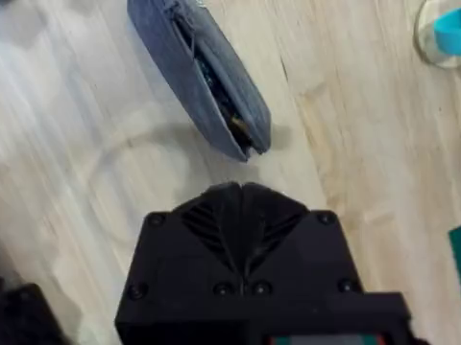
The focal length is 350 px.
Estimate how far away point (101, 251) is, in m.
0.44
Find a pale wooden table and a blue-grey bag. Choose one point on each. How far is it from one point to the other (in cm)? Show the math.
Pale wooden table: pixel (53, 125), depth ~ 40.7 cm
Blue-grey bag: pixel (201, 78), depth ~ 33.4 cm
Difference across the image ~ 18.3 cm
Depth difference = 40.7 - 33.4 = 7.3 cm
Distance = sqrt(difference across the image**2 + depth difference**2) = sqrt(18.3**2 + 7.3**2) = 19.7 cm
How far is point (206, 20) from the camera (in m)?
0.35
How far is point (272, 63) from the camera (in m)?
0.44
